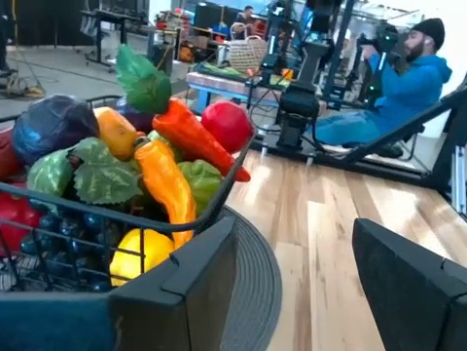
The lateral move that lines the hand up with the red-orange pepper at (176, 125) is 4.1 inches left.
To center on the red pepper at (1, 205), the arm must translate left.
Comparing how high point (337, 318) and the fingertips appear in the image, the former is lower.
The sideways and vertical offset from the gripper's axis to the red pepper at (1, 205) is 8.2 inches left and 1.6 inches down.
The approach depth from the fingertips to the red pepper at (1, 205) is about 4.4 inches.
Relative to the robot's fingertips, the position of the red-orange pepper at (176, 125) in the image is higher.
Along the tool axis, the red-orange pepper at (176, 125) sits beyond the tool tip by 8.3 inches.
